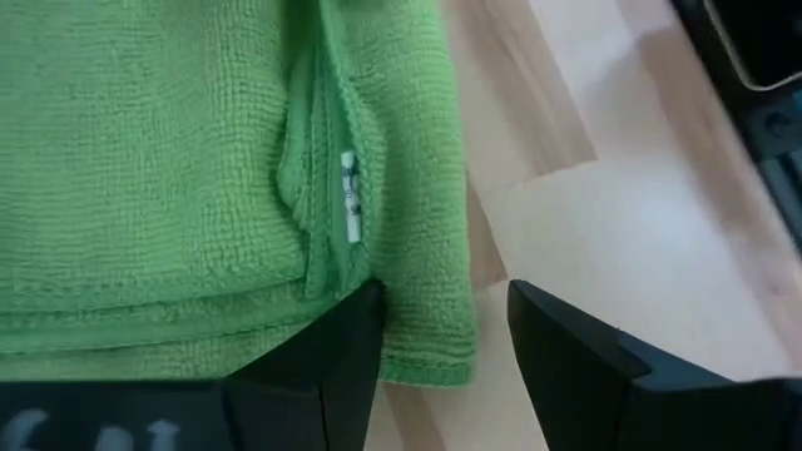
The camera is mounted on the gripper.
Say the move that gets the fingers lined up with the green cloth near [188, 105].
It needs 6.7 centimetres left and 5.0 centimetres up.
Need depth of the green cloth from the camera.
It's about 10.7 centimetres away.
